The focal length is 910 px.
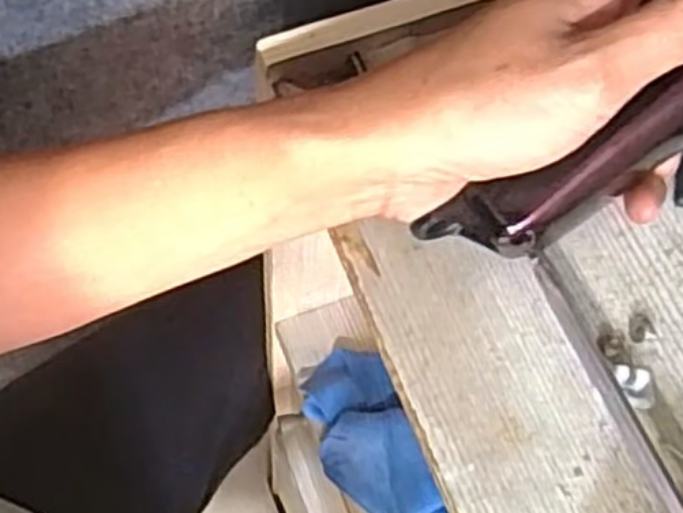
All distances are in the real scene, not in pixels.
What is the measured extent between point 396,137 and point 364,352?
0.33 meters

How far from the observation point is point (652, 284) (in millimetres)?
336

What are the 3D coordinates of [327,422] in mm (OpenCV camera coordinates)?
(-9, 104, 574)

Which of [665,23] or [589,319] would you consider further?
[589,319]

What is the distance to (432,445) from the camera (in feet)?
1.01

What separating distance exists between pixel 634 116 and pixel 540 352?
85mm

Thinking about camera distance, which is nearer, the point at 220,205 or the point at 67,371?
the point at 220,205

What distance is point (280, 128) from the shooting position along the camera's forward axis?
0.969 feet

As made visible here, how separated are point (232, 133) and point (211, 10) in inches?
8.76

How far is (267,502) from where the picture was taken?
1151 mm

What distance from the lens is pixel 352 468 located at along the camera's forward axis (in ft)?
1.86

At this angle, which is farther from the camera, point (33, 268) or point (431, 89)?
point (33, 268)

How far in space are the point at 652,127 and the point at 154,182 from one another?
0.17 meters

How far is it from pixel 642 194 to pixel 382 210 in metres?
0.09

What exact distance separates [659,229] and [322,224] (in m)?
0.12

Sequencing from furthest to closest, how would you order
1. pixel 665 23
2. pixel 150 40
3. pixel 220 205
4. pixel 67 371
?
pixel 67 371, pixel 150 40, pixel 220 205, pixel 665 23

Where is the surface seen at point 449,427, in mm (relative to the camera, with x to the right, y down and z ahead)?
(36, 57, 310)

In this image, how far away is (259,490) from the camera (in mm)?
1151

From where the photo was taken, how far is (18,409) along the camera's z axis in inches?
25.67

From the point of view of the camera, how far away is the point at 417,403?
313 mm

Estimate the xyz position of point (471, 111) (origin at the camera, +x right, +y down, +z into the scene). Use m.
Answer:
(0.038, -0.043, 0.278)

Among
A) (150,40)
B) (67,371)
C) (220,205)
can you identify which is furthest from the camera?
(67,371)

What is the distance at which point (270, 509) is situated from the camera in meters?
1.15
